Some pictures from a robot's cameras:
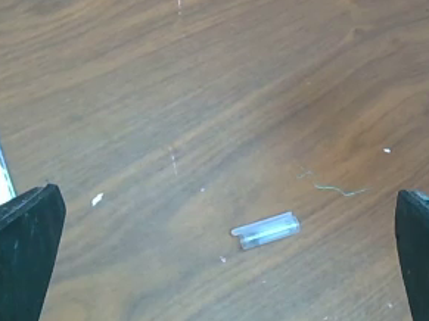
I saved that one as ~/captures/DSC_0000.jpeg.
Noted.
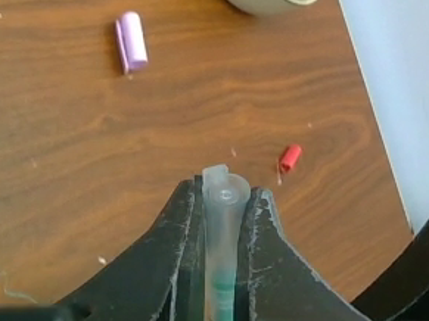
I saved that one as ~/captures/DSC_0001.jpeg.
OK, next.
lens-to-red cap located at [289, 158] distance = 21.9 inches
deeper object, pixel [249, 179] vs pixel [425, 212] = pixel [425, 212]
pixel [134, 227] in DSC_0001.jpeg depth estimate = 16.6 inches
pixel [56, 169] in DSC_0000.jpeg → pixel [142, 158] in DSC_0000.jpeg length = 2.1 inches
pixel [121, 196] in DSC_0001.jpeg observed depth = 16.5 inches
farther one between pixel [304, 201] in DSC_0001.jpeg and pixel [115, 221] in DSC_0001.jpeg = pixel [304, 201] in DSC_0001.jpeg
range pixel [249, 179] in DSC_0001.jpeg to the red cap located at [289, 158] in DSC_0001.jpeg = 2.3 inches
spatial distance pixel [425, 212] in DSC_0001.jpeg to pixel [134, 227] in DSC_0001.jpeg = 19.0 inches
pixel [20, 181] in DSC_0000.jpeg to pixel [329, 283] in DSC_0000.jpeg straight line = 8.2 inches
